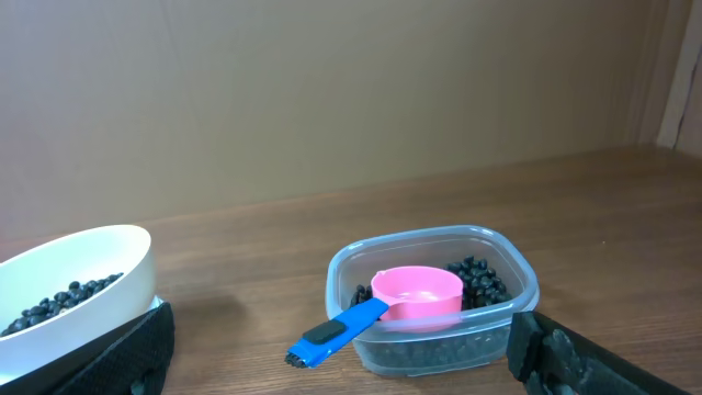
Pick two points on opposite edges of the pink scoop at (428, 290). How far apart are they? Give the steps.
True size ≈ 7.3 cm
Edge pixels: (373, 296), (461, 287)
Size in pixels = √((461 - 373)² + (296 - 287)²) = 88 px
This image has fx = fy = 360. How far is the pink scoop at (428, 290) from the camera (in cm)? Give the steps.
Depth = focal length × true size / size in pixels = 360 × 7.3 / 88 = 29.9 cm
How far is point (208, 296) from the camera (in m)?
0.420
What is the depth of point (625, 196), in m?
0.477
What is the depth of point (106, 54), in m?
0.535
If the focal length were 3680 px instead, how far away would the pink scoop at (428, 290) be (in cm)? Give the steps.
Depth = focal length × true size / size in pixels = 3680 × 7.3 / 88 = 305.3 cm
